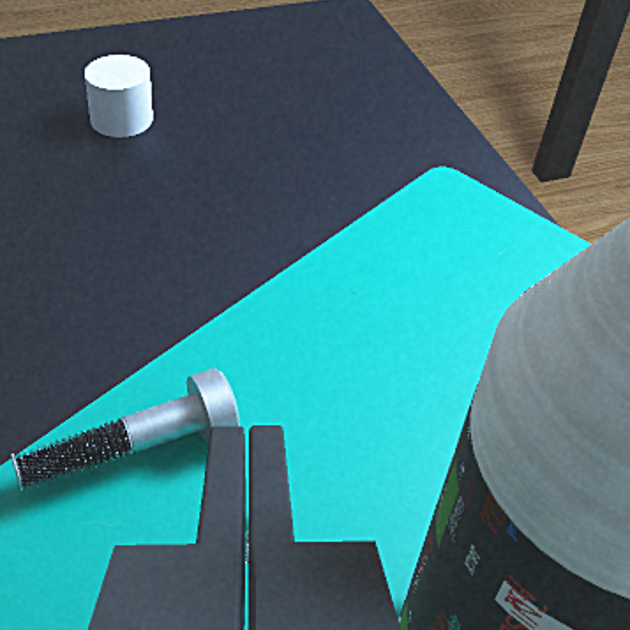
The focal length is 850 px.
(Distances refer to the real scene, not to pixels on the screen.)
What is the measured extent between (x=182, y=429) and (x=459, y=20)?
2094 mm

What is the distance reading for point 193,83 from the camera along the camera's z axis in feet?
1.369

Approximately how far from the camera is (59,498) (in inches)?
10.07

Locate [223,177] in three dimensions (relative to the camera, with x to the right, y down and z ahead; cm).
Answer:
(-4.0, -6.0, 36.8)

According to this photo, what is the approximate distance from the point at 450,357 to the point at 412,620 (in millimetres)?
120

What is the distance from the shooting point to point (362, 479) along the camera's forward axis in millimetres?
270

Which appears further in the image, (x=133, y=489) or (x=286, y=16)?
(x=286, y=16)

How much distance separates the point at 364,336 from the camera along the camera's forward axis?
1.019ft

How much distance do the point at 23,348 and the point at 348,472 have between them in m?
0.121

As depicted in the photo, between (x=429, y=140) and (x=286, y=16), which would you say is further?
(x=286, y=16)

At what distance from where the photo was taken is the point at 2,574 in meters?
0.239

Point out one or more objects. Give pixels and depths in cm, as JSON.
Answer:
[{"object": "bolt", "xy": [136, 431], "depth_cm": 25.5}, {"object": "cap", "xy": [119, 96], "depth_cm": 36.6}, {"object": "bottle", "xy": [602, 470], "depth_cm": 12.7}]

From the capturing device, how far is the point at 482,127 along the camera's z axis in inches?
72.16

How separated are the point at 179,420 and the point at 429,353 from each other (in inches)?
3.80

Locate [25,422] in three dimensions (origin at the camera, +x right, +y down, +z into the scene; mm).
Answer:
(-94, 35, 274)

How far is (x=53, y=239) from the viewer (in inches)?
13.12

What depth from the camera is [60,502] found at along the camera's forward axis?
0.255 metres
